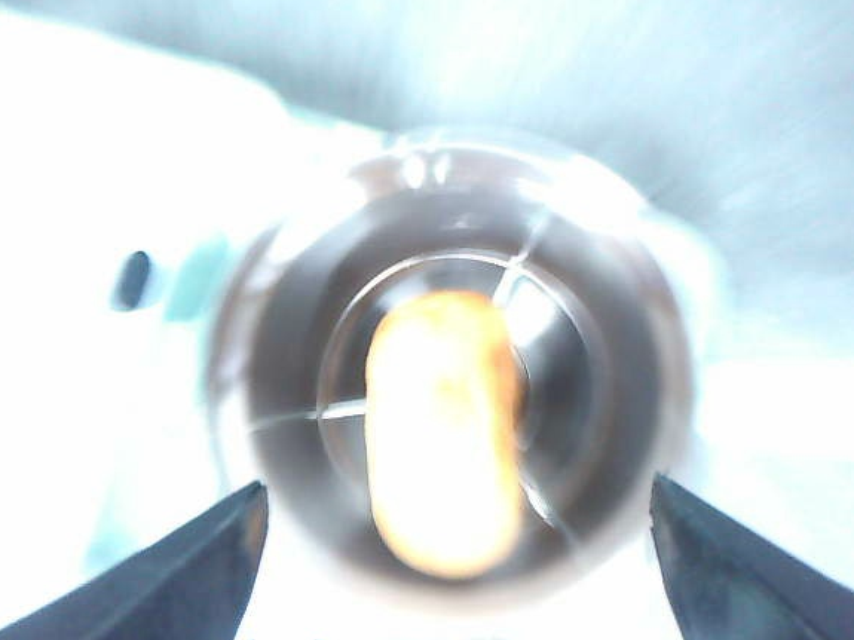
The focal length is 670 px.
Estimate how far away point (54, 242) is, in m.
0.288
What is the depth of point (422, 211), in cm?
24.3
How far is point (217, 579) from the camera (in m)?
0.101
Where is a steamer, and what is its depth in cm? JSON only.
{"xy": [268, 388], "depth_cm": 23.7}
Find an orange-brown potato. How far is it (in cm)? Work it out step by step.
Pixel: (440, 429)
Edges: (436, 292), (448, 578)
Span in pixels = √((448 - 436)² + (578 - 292)²) = 286 px
True span ≈ 9.8 cm
Depth = focal length × true span / span in pixels = 670 × 9.8 / 286 = 23.0 cm
